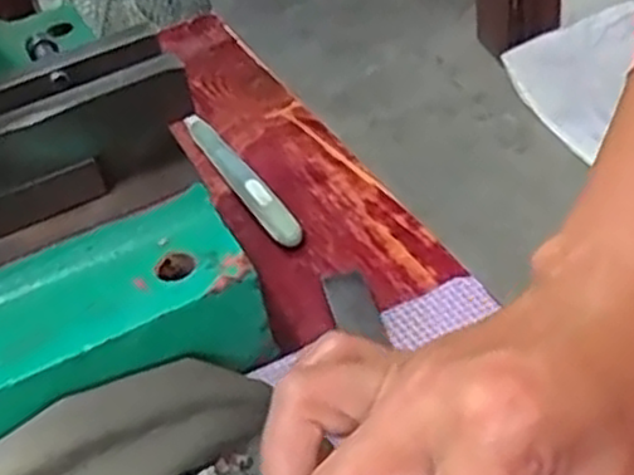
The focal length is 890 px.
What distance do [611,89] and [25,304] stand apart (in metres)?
1.43

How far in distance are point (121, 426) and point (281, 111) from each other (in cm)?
23.6

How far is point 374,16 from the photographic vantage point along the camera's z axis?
2.05 metres

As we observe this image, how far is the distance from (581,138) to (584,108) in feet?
0.22

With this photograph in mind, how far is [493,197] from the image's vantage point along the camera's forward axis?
1.46 metres

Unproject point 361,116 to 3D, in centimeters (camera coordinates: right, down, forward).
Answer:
(8.7, -23.6, 171.6)

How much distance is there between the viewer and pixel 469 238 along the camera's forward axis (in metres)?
1.41

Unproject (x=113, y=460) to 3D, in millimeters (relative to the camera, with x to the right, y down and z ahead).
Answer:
(-69, 75, 302)

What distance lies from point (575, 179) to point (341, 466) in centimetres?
131.0

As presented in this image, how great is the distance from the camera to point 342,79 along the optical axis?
72.37 inches

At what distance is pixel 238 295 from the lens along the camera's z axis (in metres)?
0.32

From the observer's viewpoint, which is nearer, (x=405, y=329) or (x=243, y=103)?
(x=405, y=329)

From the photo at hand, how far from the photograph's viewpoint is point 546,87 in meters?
1.59

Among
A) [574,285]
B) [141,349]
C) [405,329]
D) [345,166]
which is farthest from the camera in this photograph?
[345,166]

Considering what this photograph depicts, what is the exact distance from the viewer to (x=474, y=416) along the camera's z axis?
0.752 ft

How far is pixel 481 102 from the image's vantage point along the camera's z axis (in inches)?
67.25

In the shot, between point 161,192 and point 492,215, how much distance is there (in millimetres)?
1144

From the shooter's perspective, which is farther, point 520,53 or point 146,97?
point 520,53

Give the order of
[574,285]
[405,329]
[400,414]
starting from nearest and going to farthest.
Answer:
1. [400,414]
2. [574,285]
3. [405,329]

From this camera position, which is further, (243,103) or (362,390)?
(243,103)

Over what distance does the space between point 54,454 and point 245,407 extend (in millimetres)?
66

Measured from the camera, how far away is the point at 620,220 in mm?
301

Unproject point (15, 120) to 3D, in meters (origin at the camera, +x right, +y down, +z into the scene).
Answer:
(-0.106, -0.041, 0.311)
